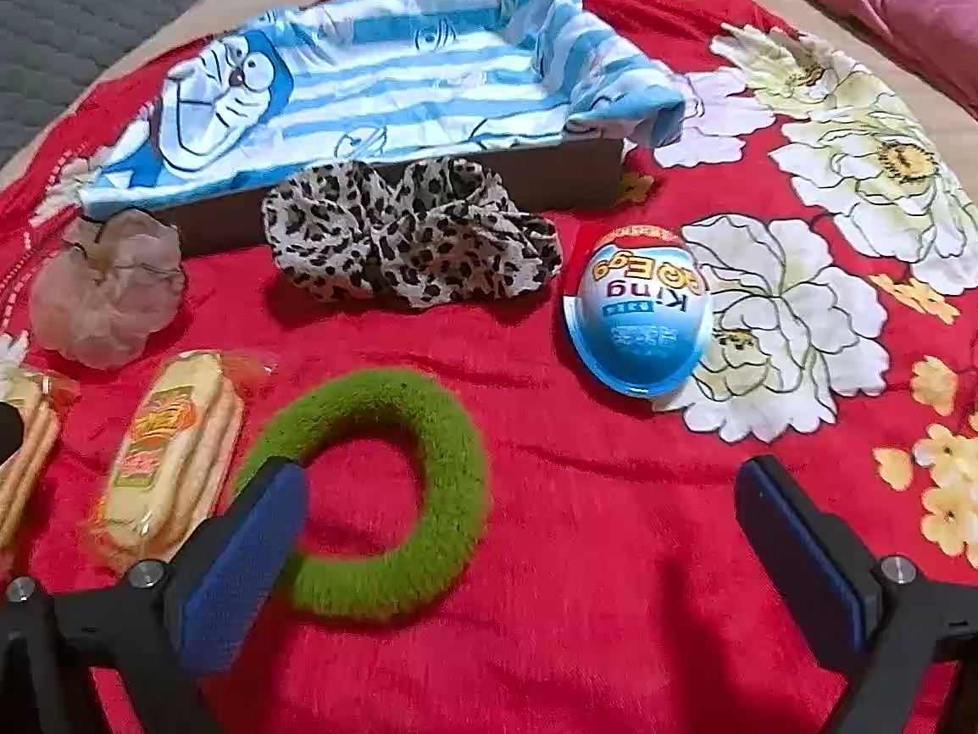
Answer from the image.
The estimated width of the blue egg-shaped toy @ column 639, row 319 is 5 centimetres.
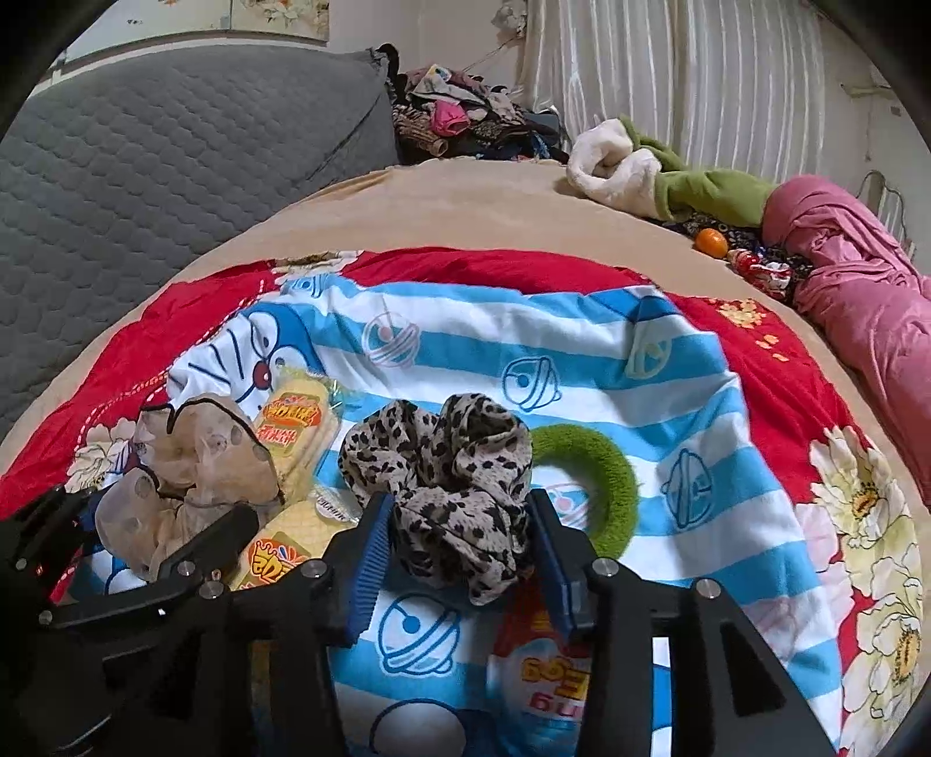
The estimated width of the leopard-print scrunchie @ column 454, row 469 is 6 centimetres.
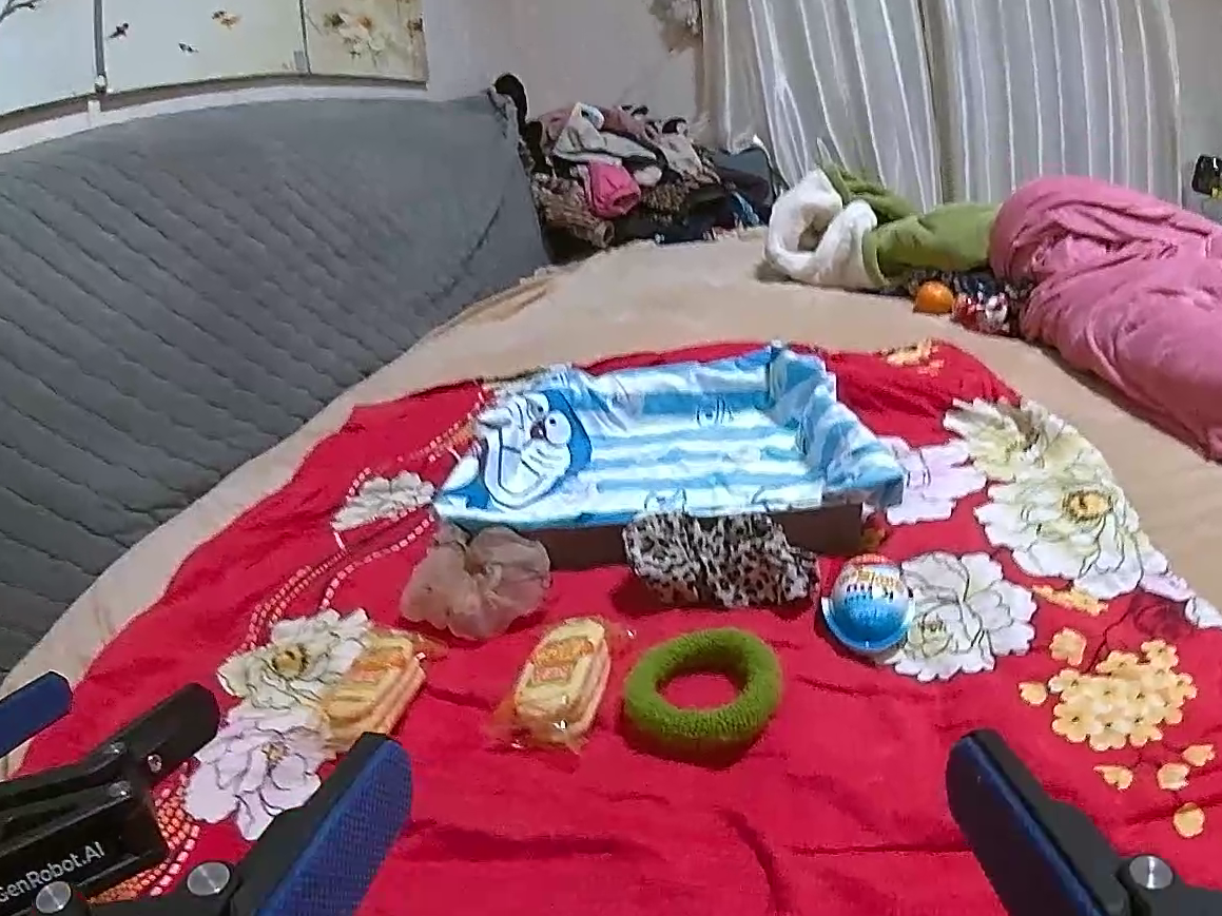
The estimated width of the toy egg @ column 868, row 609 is 5 centimetres.
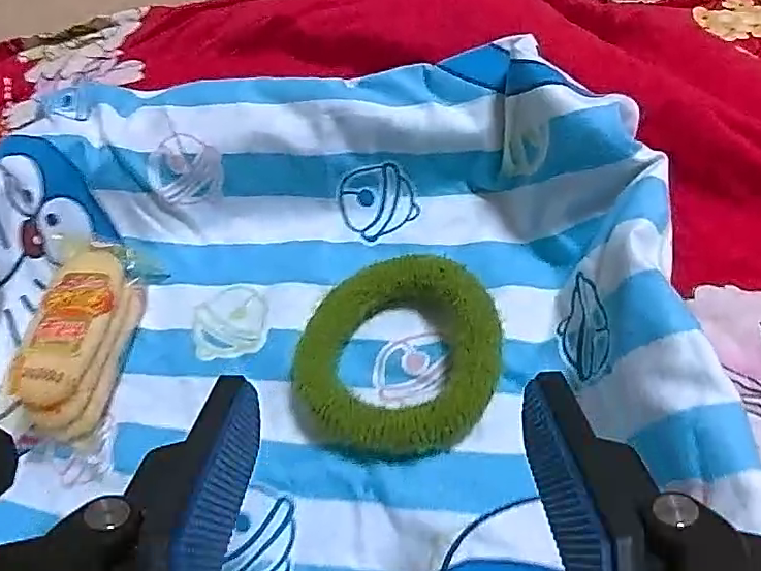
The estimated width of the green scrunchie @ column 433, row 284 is 7 centimetres.
